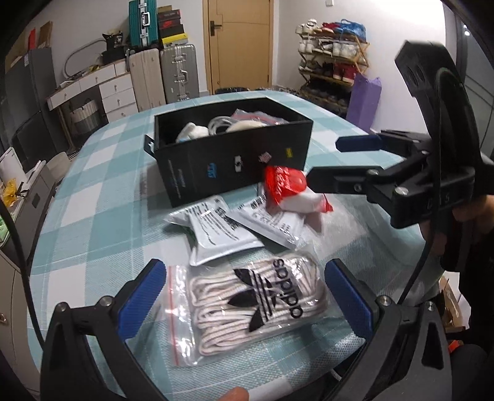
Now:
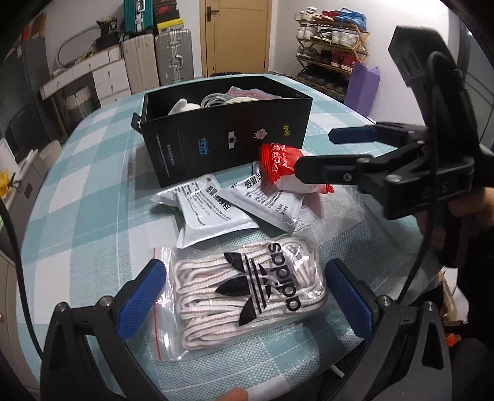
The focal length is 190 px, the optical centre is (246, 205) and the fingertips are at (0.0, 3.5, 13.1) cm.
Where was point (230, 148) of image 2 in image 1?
[237, 172]
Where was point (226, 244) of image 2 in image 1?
[235, 261]
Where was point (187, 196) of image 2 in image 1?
[198, 217]
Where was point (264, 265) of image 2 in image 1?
[269, 279]
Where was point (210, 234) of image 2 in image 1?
[220, 253]
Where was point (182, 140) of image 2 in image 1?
[193, 164]
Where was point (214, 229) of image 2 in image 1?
[224, 248]
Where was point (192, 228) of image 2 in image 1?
[203, 247]
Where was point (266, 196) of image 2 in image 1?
[271, 216]
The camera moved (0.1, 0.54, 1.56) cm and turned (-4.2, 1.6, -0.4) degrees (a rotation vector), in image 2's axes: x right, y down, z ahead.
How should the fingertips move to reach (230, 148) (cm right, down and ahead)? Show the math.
Same point in image 1: (237, 172)
Lens distortion: small
Corrected for the turn = (237, 172) rotated by (4.2, -1.6, 0.4) degrees = (232, 157)
Disparity in y = 157 - 148 = 9 px, too small to triangulate
Depth ≈ 18.5 cm
Right of the camera ≈ -1.5 cm
Down from the camera ≈ -5.7 cm
Offset = (right, down, depth) - fingertips = (-1.5, -5.7, 18.5) - (0.0, 3.5, 13.1) = (-1.5, -9.2, 5.4) cm
Would the fingertips close on that exact spot? no
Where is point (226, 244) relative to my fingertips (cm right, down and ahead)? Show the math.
Same point in image 1: (235, 261)
Lens distortion: small
Corrected for the turn = (235, 261) rotated by (4.2, -1.6, 0.4) degrees = (230, 246)
Disparity in x = 230 - 226 = 4 px, too small to triangulate
Depth ≈ 14.2 cm
Right of the camera = (x - centre x) * depth / focal length = (226 - 246) * 14.2 / 190 = -1.5 cm
Down from the camera = (y - centre y) * depth / focal length = (244 - 205) * 14.2 / 190 = 2.9 cm
Offset = (right, down, depth) - fingertips = (-1.5, 2.9, 14.2) - (0.0, 3.5, 13.1) = (-1.5, -0.6, 1.1) cm
Would the fingertips close on that exact spot? maybe
